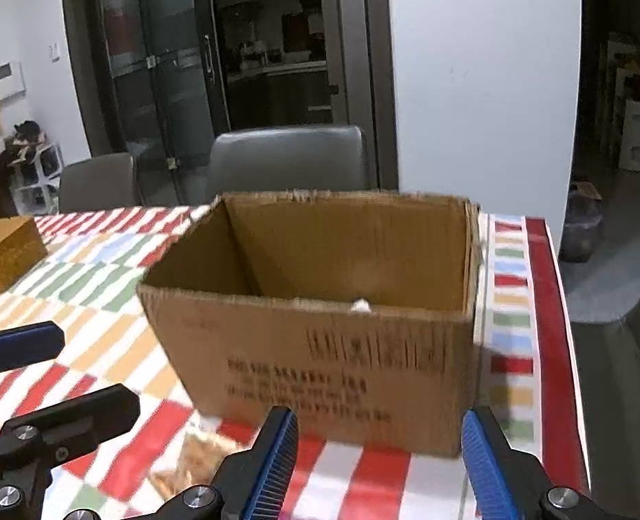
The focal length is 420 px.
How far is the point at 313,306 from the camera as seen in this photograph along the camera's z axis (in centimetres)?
23.5

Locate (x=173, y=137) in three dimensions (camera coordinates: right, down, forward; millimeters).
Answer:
(-699, -584, 1872)

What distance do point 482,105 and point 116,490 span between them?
1337 millimetres

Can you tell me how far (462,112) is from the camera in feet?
4.110

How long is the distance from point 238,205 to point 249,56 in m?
3.808

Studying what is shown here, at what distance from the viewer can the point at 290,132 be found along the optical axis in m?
0.849

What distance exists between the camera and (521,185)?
1.304 metres

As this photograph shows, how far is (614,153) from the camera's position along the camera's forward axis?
2837 millimetres

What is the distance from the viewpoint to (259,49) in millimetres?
3621

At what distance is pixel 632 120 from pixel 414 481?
11.255ft

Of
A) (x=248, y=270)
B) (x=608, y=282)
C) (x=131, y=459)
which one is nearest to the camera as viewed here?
(x=131, y=459)

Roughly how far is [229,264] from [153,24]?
1719 mm

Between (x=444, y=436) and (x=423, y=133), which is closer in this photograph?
(x=444, y=436)

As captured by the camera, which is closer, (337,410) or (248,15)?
(337,410)

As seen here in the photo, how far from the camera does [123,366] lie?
0.441 metres

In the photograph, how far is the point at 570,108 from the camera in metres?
1.105

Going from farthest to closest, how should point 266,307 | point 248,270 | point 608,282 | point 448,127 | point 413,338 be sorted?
1. point 608,282
2. point 448,127
3. point 248,270
4. point 266,307
5. point 413,338

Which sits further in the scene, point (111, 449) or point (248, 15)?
point (248, 15)

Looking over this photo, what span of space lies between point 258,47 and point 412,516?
4.067 m

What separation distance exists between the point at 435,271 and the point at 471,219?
7.3 cm

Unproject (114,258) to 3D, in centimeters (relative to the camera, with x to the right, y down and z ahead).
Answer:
(-36.5, -0.9, 69.0)

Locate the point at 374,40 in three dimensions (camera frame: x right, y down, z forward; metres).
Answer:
(0.153, -0.714, 1.235)

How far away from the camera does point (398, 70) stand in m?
1.258
